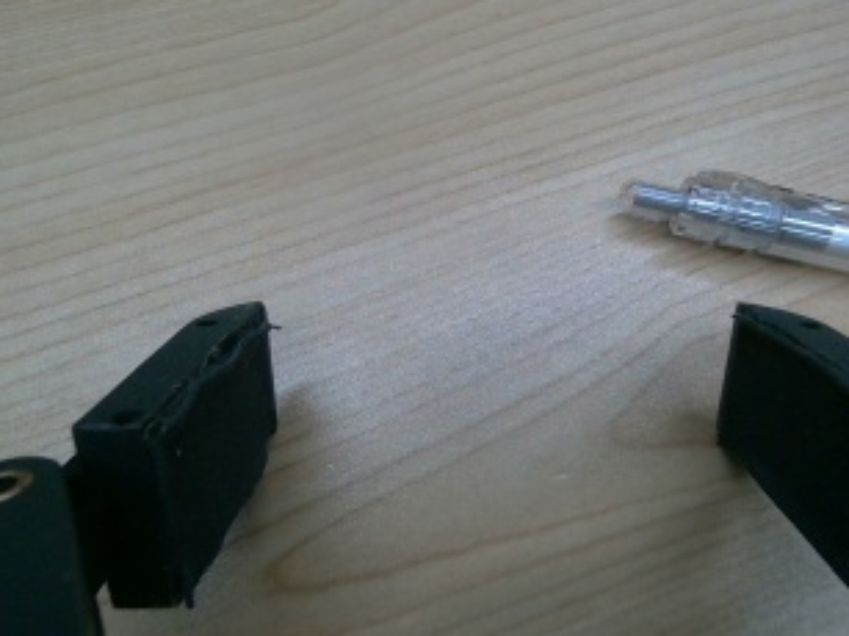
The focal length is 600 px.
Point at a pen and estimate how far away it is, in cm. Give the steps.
Location: (739, 214)
Opposite edges: (821, 268), (835, 203)
Span in the image = sqrt((835 - 821)^2 + (268 - 203)^2) = 66 px
True span ≈ 1.3 cm
Distance from the camera = focal length * true span / span in the image = 600 * 1.3 / 66 = 11.8 cm
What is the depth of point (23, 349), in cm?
11.0
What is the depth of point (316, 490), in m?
0.099
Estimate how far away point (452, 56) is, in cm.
14.9
